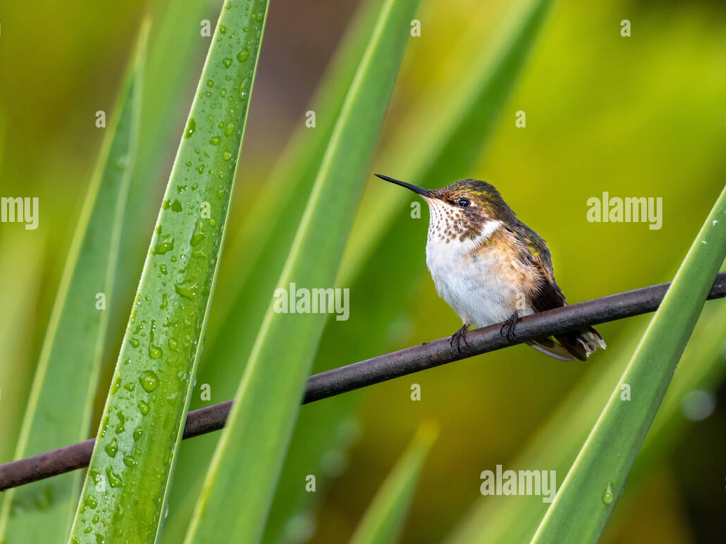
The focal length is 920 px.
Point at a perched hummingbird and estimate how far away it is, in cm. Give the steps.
Position in the image: (492, 265)
Edge pixels: (379, 174), (581, 360)
Apparent size = √((581 - 379)² + (360 - 174)²) = 275 px
Real size ≈ 6.3 cm
Distance from the camera = focal length · real size / apparent size = 920 · 6.3 / 275 = 21.1 cm
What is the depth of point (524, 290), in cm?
20.4
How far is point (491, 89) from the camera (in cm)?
19.6
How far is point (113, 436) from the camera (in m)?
0.133
